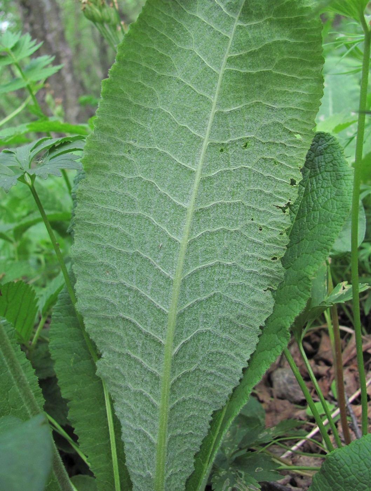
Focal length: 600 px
Give me the range from the camera to the twig on ground at column 352, row 418. I need it in meters. Tell me briefly. About 0.222 m from the camera.
Depth to the small rock at column 286, row 386, please. I need it in meters. Tell me briefly. About 0.263 m.
What's the range from the camera to the thin plant stem at column 339, row 365 (meters)? Tell me briefly. It's about 0.216 m away.
Tell me how far into the scene point column 92, row 194 sits, measured from the camera. I need it in meters. Tell me briefly. Approximately 0.202 m.
